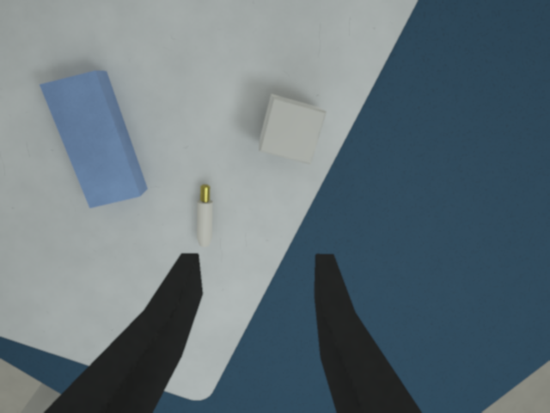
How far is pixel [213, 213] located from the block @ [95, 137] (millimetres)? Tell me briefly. Around 107 millimeters.
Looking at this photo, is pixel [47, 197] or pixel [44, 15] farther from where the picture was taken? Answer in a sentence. Pixel [47, 197] is the farther one.
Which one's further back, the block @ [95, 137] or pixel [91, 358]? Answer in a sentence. Pixel [91, 358] is the farther one.
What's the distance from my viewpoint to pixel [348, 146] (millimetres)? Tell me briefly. 319 millimeters from the camera.
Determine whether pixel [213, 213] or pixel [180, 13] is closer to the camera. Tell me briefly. Looks like pixel [180, 13].
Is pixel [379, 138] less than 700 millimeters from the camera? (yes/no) Yes.
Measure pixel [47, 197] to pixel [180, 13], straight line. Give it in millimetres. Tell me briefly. Approximately 181 millimeters.
